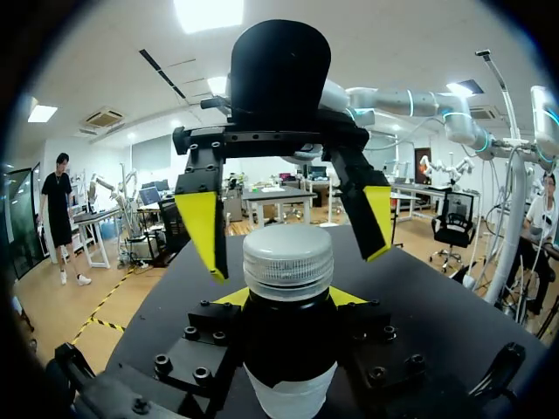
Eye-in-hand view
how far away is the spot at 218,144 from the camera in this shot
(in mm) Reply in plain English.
The z-distance from the camera to the spot at 218,144 is 117 mm.

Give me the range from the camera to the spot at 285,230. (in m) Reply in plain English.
Along the camera's viewing axis, the spot at 285,230 is 0.093 m out.

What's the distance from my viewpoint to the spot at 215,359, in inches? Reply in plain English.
From the lens, the spot at 215,359 is about 2.0 in away.

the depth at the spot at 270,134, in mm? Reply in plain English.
In this image, the depth of the spot at 270,134 is roughly 131 mm.

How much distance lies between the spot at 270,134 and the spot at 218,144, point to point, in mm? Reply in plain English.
Going straight from the spot at 270,134 to the spot at 218,144 covers 39 mm.

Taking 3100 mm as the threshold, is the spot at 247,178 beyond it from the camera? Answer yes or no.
Yes

